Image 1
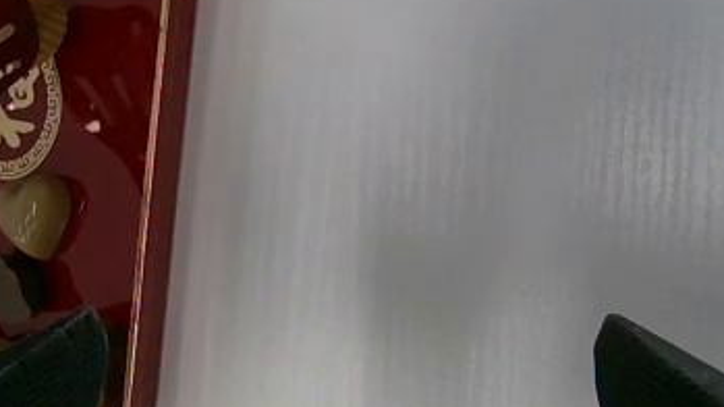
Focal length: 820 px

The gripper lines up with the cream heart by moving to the left.
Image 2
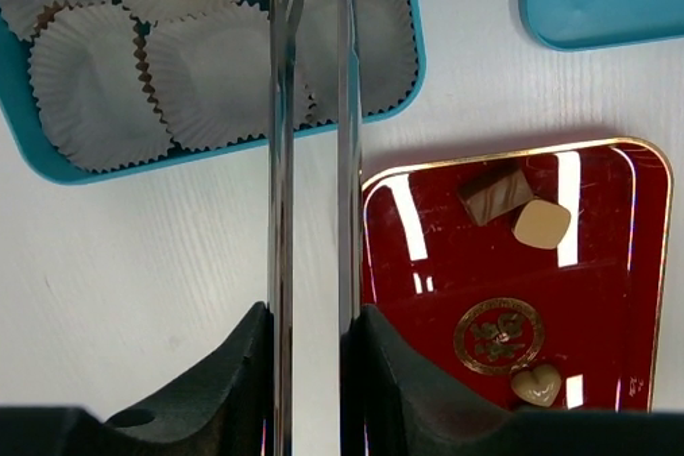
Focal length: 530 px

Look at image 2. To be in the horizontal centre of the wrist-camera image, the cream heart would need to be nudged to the left.
